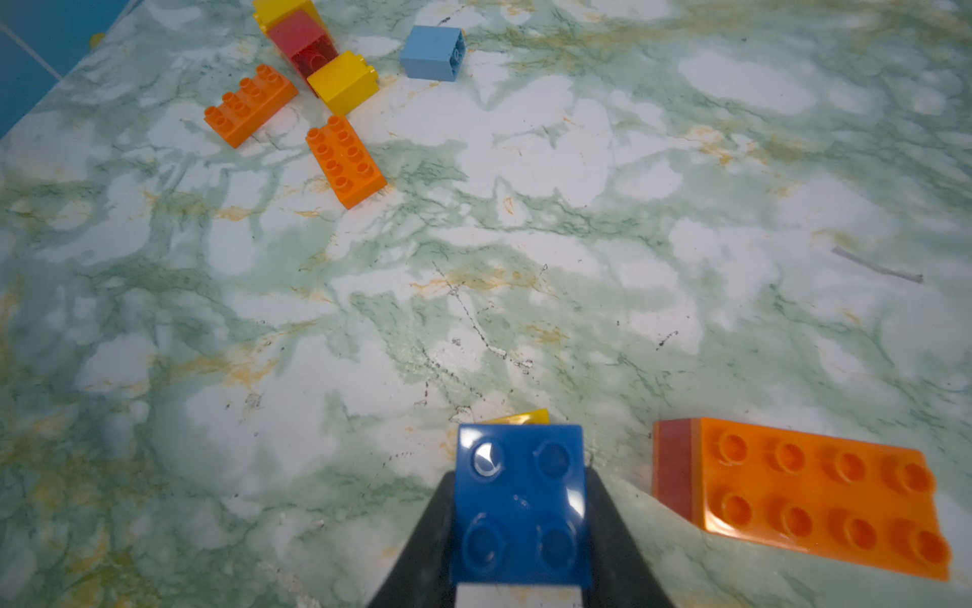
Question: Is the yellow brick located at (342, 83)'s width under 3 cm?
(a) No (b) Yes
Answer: a

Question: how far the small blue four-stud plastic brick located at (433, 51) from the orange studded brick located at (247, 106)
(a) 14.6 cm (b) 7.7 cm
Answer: a

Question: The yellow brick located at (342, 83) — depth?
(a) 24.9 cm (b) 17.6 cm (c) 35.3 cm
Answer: a

